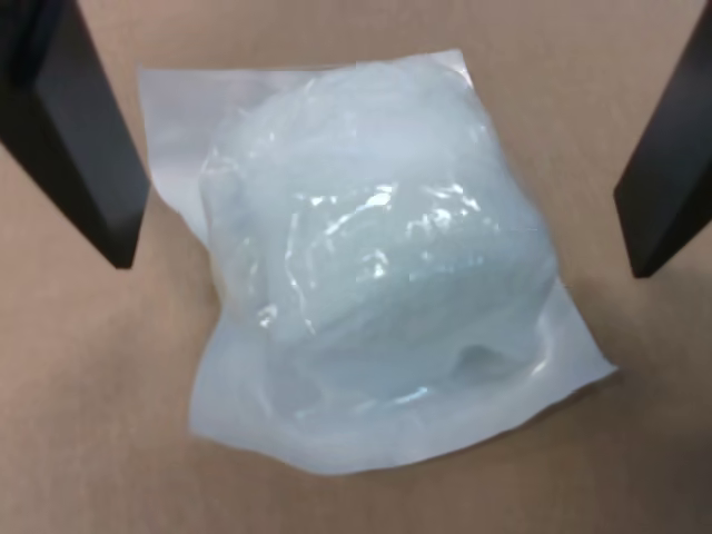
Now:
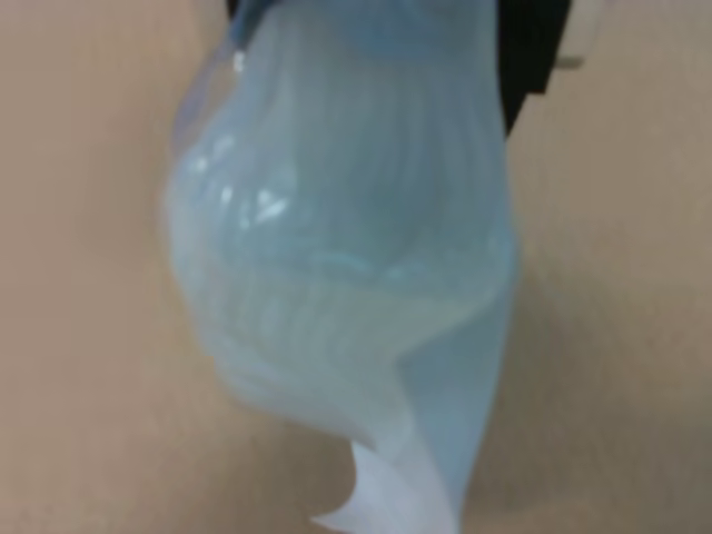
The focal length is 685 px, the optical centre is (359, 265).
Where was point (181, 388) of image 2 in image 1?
[170, 273]
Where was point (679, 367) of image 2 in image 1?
out of view
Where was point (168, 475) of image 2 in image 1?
[153, 361]
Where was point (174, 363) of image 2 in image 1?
[162, 247]
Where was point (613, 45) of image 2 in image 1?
out of view
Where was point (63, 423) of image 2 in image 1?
[42, 307]
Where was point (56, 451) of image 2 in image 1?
[33, 335]
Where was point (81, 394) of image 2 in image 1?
[62, 278]
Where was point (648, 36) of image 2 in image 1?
out of view
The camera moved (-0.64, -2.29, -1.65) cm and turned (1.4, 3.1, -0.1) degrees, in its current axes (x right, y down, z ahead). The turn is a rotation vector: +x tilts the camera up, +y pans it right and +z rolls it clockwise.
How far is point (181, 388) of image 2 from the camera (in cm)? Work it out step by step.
In image 1: (170, 273)
Lens distortion: small
Corrected for the turn = (170, 273) rotated by (-1.4, -3.1, 0.1) degrees = (129, 290)
Shift in y = 290 - 388 = -98 px
Pixels from centre = 290 - 265 = 25 px
Depth = (focal length * move down - pixels from centre * move ahead) / shift = (685 * (-2.29) - 25 * (-1.65)) / (-98) = (-1568.65 - (-41.25)) / (-98) = -1527.4 / (-98) = 15.6 cm
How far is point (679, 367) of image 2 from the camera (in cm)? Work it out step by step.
In image 1: out of view, so can't triangulate
Depth: about 15.5 cm
